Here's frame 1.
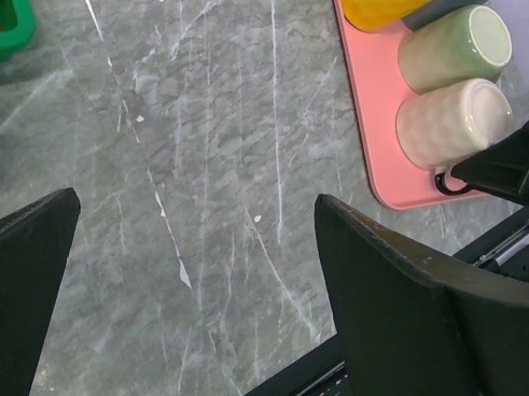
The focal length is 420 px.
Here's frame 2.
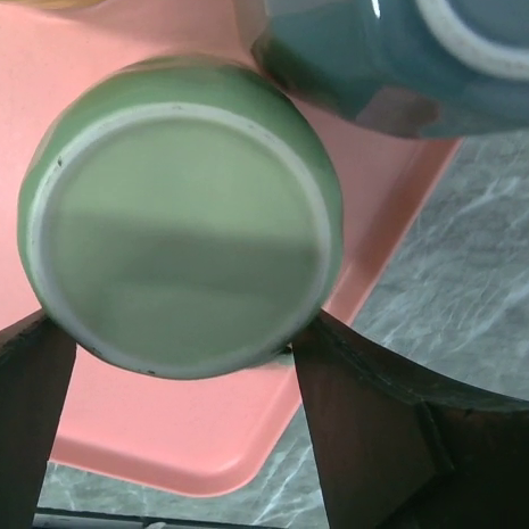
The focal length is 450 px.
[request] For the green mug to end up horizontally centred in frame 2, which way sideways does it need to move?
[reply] right
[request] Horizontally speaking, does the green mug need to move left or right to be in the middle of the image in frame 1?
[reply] left
